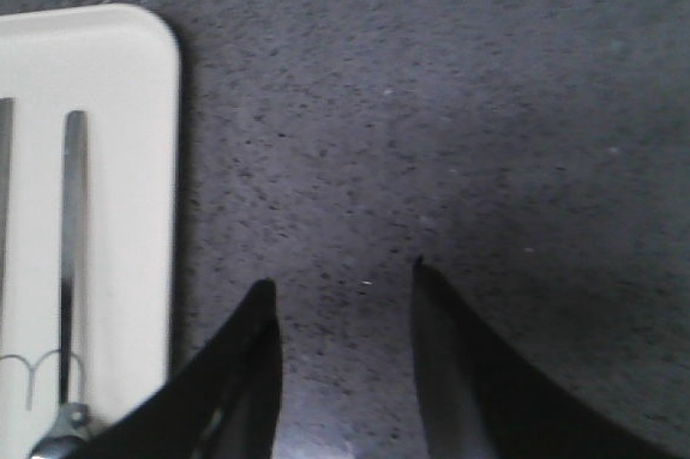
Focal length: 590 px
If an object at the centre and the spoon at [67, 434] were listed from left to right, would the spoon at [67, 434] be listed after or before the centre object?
before
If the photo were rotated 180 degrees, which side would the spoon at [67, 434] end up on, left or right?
right
